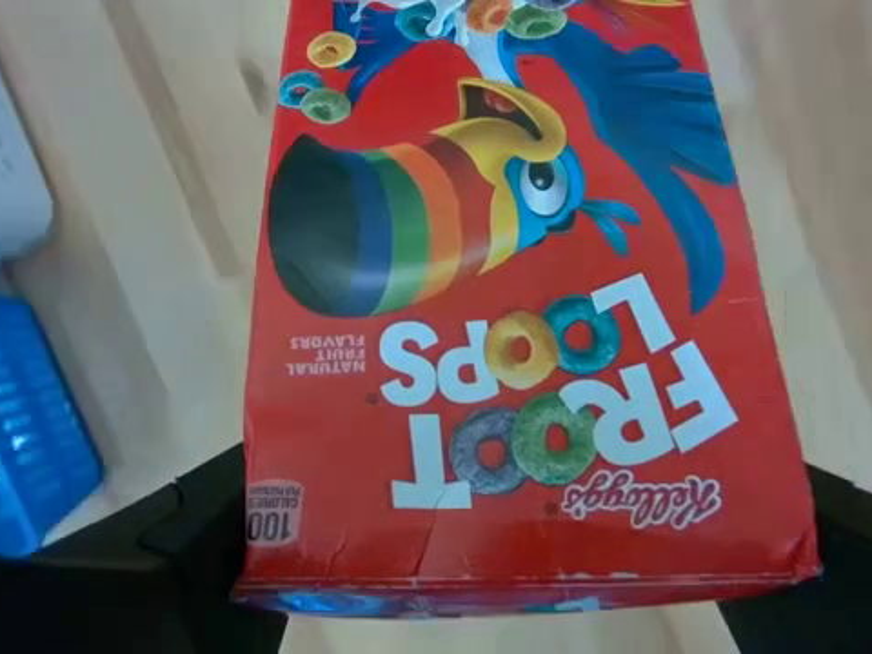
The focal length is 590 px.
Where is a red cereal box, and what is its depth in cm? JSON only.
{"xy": [524, 455], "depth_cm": 7.0}
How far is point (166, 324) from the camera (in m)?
0.250
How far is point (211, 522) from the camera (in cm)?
6.5
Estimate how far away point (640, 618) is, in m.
0.237
